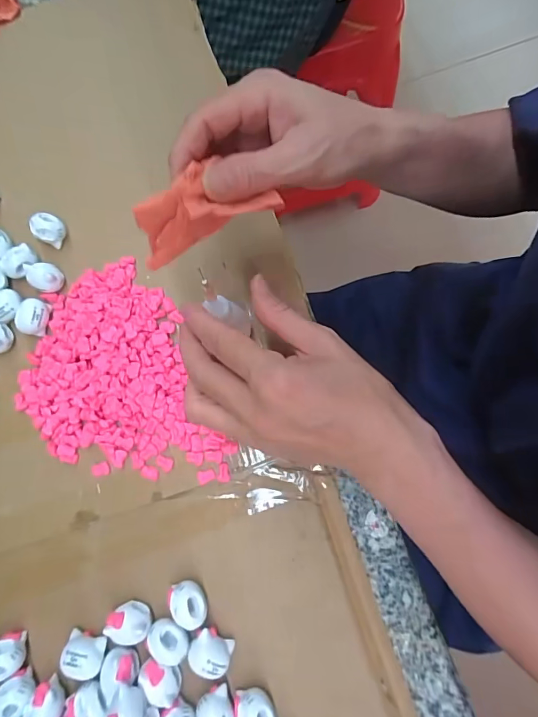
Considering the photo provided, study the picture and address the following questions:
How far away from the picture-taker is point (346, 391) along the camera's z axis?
208 mm

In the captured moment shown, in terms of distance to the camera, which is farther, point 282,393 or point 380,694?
point 380,694

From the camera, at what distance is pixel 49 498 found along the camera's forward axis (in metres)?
0.28

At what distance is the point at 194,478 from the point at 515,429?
0.21m

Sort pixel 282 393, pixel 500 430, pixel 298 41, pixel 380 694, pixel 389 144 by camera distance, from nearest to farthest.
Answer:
pixel 282 393 < pixel 389 144 < pixel 380 694 < pixel 500 430 < pixel 298 41

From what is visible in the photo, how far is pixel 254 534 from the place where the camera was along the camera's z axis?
282mm

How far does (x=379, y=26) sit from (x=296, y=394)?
0.71 meters

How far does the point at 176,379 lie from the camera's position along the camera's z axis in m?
0.29

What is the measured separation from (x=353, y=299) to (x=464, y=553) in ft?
0.97

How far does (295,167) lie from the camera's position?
0.21m

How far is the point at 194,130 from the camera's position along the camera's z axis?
0.672 feet

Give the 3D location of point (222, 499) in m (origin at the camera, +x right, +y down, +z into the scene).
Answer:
(-0.033, 0.095, 0.282)

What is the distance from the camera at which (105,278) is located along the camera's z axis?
297mm

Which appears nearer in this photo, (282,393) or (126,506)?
(282,393)

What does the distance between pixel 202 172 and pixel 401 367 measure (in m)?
0.28

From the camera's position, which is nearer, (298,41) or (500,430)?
(500,430)

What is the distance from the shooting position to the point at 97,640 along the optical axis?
26.1 centimetres

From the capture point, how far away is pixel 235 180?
0.20 meters

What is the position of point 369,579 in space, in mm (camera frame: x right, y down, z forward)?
(65, 144, 280)

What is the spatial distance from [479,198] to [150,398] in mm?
303

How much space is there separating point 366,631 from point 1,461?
0.27 meters

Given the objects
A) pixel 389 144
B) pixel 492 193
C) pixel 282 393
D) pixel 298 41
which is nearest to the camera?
pixel 282 393

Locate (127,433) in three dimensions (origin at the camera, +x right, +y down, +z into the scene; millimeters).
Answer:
(-97, 50, 276)
